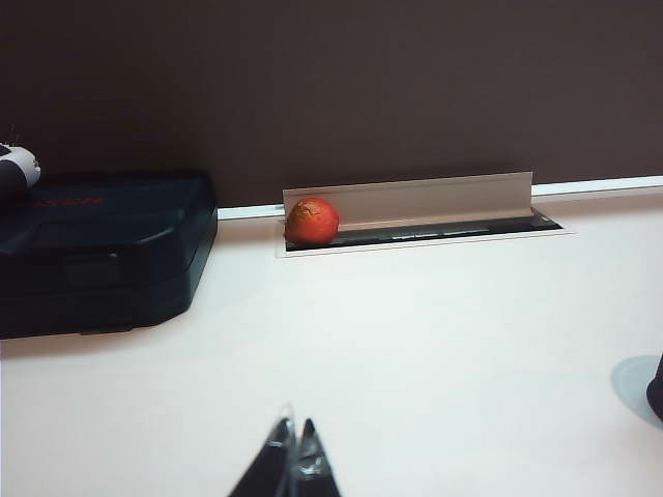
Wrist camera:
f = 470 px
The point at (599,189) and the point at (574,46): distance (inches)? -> Around 9.8 in.
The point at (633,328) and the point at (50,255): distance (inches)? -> Around 20.4 in.
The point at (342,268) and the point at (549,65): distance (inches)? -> Around 16.3 in.
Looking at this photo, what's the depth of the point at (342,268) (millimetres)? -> About 558 mm from the camera.
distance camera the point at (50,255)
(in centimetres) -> About 41.5 cm.
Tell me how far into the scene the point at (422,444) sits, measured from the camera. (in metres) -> That's 0.311 m.
